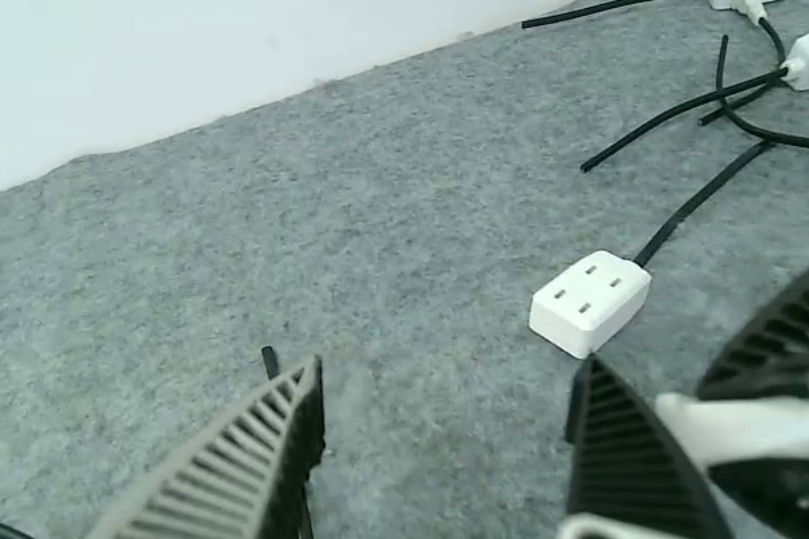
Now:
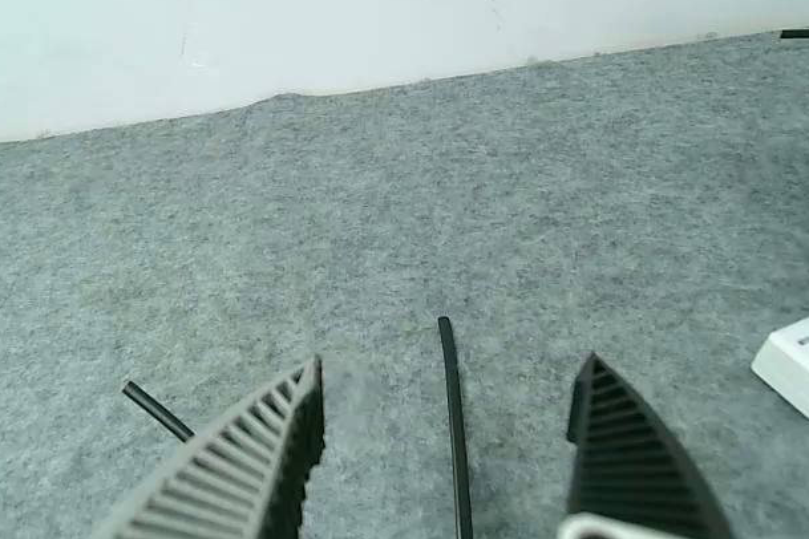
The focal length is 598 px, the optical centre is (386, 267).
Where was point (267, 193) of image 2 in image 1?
[75, 263]
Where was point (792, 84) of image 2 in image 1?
[539, 66]
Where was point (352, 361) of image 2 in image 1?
[185, 412]
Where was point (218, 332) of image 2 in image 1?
[42, 419]
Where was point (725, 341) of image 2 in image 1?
[509, 308]
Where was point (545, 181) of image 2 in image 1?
[344, 195]
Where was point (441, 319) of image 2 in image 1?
[265, 349]
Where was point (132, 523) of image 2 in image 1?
on the gripper
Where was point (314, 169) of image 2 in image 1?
[121, 228]
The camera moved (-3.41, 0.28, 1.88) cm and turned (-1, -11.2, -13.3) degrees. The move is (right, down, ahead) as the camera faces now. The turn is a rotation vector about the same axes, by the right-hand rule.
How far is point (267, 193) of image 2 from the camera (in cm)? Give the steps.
Same point in image 1: (75, 263)
Lens distortion: small
Corrected for the turn = (75, 263) rotated by (1, 11.2, 13.3) degrees = (220, 200)
Shift in x = 220 - 267 = -47 px
Pixels from centre = 220 - 386 = -166 px
Depth = (focal length × move right - pixels from centre × move ahead) / shift = (598 × (-3.41) - (-166) × 1.88) / (-47) = (-2039.18 - (-312.08)) / (-47) = -1727.1 / (-47) = 36.7 cm
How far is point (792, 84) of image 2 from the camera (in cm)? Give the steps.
Same point in image 1: (539, 66)
Lens distortion: small
Corrected for the turn = (539, 66) rotated by (1, 11.2, 13.3) degrees = (721, 96)
Shift in x = 721 - 792 = -71 px
Pixels from centre = 721 - 386 = 335 px
Depth = (focal length × move right - pixels from centre × move ahead) / shift = (598 × (-3.41) - 335 × 1.88) / (-71) = (-2039.18 - 629.8) / (-71) = -2668.98 / (-71) = 37.6 cm
